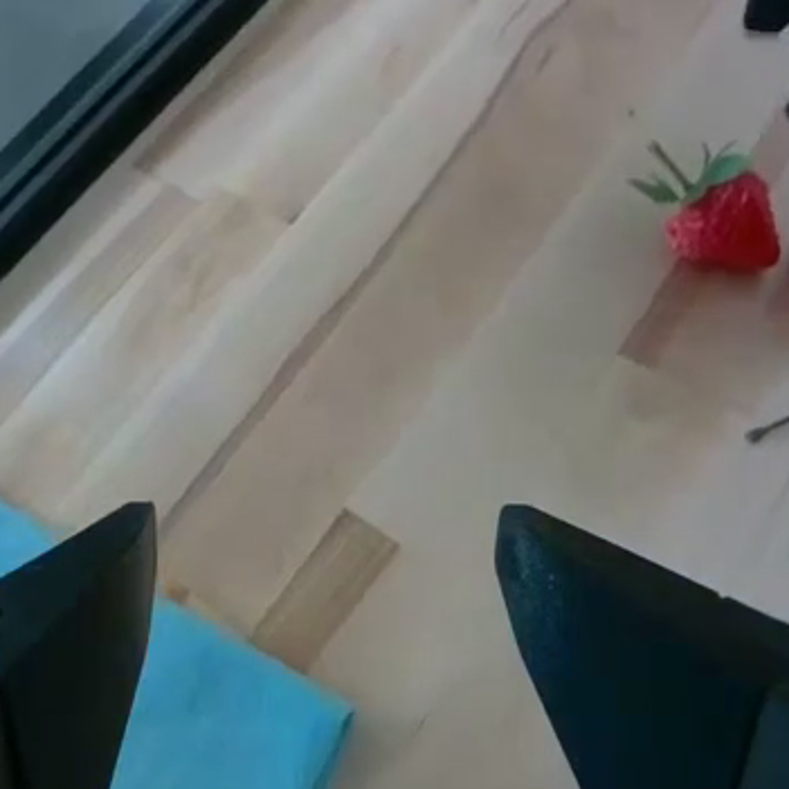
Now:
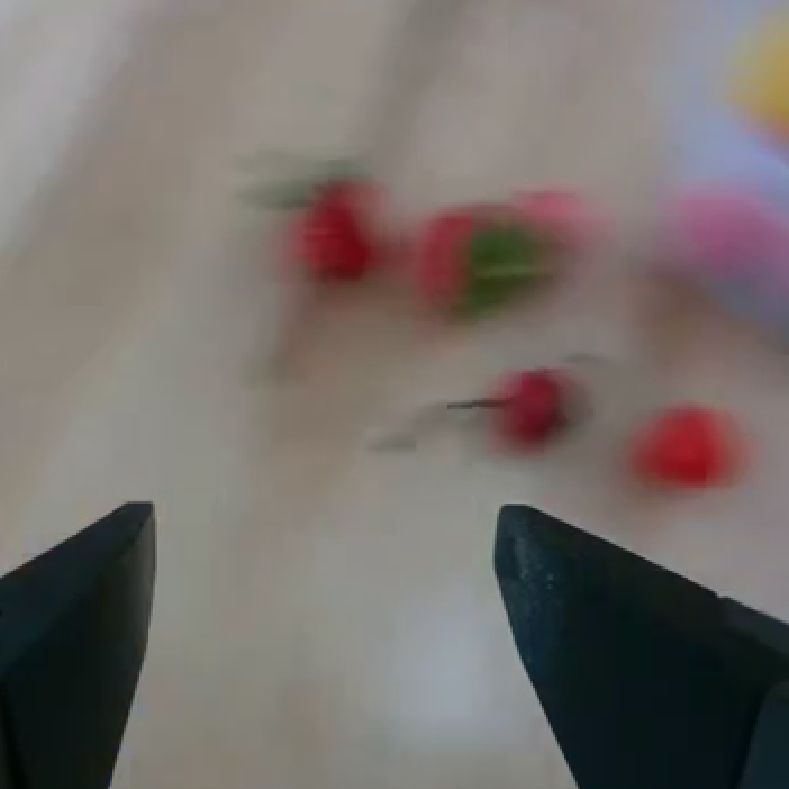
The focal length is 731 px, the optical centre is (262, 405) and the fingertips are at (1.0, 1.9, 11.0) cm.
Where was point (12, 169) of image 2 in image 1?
[412, 151]
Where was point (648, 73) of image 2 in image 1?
out of view
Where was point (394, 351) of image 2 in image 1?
[768, 348]
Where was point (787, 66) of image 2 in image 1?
out of view
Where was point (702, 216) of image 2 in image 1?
out of view
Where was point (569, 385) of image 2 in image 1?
out of view
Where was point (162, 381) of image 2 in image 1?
[533, 347]
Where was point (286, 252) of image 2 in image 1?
[664, 241]
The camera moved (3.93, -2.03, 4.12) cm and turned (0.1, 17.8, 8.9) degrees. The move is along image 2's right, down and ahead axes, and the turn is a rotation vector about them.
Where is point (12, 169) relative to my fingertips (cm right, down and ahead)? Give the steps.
Match in image 1: (412, 151)
Lens distortion: small
With the camera's turn undone = (412, 151) rotated by (-0.1, -17.8, -8.9) degrees = (143, 152)
Disparity in x = 143 - 12 = 131 px
Pixels from centre = 143 - 262 = -119 px
Depth = (focal length * move right - pixels from centre * move ahead) / disparity = (731 * 3.93 - (-119) * 4.12) / 131 = (2872.83 - (-490.28)) / 131 = 3363.11 / 131 = 25.7 cm
Right of the camera = (x - centre x) * depth / focal length = (12 - 262) * 25.7 / 731 = -8.8 cm
Down from the camera = (y - centre y) * depth / focal length = (169 - 405) * 25.7 / 731 = -8.3 cm
From the fingertips = (right, down, depth) - fingertips = (-8.8, -8.3, 25.7) - (1.0, 1.9, 11.0) = (-9.8, -10.2, 14.7) cm
Would the fingertips close on that exact spot? no
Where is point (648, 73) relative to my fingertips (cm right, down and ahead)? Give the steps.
Match in image 1: out of view, so can't triangulate
Depth by eye ≈ 27.9 cm
Right of the camera ≈ 14.9 cm
Down from the camera ≈ -12.9 cm
From the fingertips = (right, down, depth) - fingertips = (14.9, -12.9, 27.9) - (1.0, 1.9, 11.0) = (13.9, -14.8, 16.9) cm
Would the fingertips close on that exact spot? no
